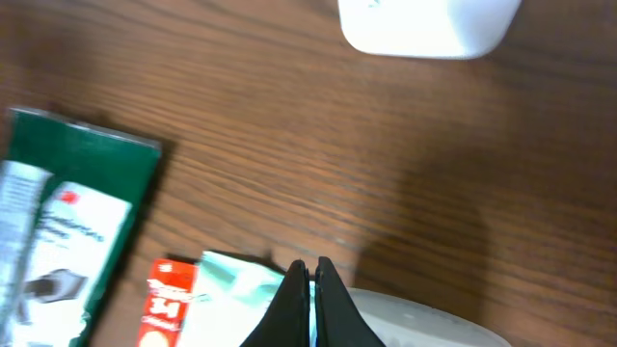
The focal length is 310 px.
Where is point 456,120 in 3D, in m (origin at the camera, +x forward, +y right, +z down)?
(0.185, 0.089, -0.031)

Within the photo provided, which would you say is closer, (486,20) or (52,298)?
(486,20)

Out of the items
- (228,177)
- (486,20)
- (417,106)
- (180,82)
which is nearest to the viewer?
(486,20)

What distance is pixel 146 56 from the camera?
0.255 metres

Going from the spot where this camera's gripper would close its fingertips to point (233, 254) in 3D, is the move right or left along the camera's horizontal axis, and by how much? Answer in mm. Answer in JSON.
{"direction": "left", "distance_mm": 46}

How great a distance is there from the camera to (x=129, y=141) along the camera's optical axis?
0.223 metres

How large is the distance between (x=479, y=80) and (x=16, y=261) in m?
0.331

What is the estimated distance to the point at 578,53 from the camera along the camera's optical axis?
177mm

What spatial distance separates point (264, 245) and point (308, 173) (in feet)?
0.175

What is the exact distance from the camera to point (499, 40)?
0.592 ft

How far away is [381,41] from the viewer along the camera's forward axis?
18.6cm

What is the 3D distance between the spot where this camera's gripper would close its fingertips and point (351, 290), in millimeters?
93

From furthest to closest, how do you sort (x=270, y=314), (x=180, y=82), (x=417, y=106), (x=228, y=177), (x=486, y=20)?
(x=180, y=82) → (x=228, y=177) → (x=417, y=106) → (x=486, y=20) → (x=270, y=314)

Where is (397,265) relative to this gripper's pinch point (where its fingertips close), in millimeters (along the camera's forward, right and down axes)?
(81, 52, 18)

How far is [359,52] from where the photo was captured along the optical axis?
0.209 m

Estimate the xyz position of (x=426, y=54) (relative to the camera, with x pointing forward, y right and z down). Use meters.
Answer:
(0.186, 0.072, -0.070)

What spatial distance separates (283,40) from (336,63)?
0.147 feet

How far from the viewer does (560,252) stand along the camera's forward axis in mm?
158

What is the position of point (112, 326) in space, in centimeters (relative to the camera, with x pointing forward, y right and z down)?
(21.0, -13.1, 10.4)

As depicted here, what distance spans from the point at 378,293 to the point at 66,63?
32.0 centimetres

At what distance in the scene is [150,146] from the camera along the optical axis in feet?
0.705

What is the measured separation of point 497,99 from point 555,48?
1.74 inches

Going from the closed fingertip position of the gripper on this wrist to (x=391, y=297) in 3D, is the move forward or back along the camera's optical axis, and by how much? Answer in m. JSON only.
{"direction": "forward", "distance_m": 0.078}

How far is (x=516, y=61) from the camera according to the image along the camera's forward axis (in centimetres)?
18.4

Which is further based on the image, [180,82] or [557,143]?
[180,82]

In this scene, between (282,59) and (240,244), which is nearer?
(240,244)

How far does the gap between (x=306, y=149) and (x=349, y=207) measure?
0.047 m
